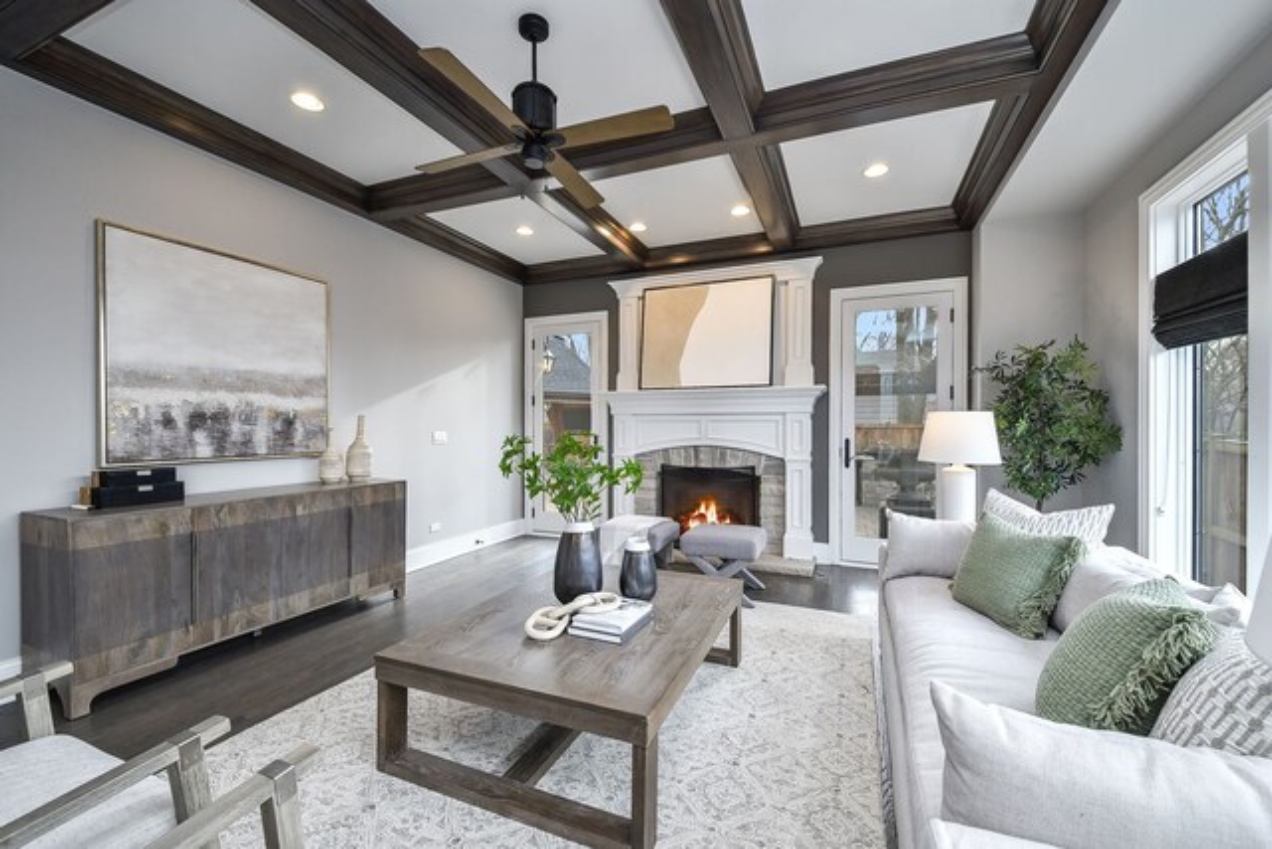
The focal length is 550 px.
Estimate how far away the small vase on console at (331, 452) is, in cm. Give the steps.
Endpoints: (330, 427), (330, 484)
True size ≈ 38.0 cm
Size in the image = 484 - 427 = 57 px
Distance from the camera = focal length · true size / size in the image = 550 · 38.0 / 57 = 366.7 cm
